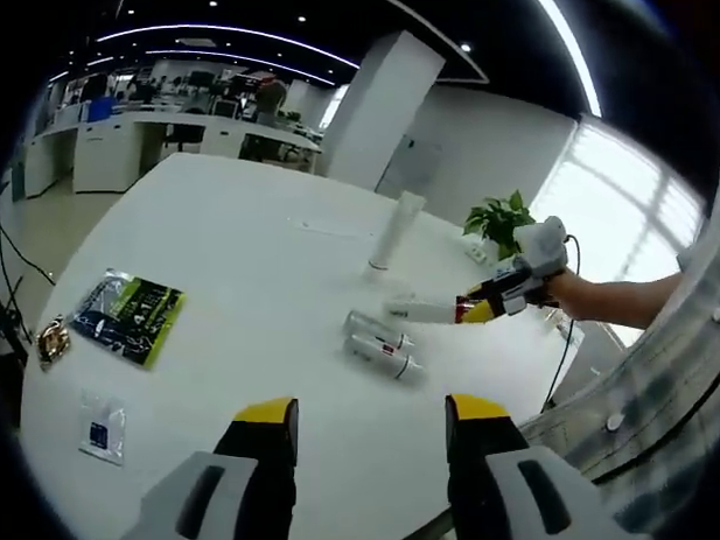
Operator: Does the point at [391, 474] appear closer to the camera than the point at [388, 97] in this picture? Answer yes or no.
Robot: Yes.
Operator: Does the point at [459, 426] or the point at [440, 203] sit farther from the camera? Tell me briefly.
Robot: Probably the point at [440, 203].
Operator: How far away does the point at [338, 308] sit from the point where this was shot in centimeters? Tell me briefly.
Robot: Around 37.6 cm.
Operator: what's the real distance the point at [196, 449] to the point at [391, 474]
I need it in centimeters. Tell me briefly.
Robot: My estimate is 18.7 cm.
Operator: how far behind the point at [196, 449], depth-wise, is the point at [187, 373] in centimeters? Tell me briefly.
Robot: I'd say 5.4 cm.
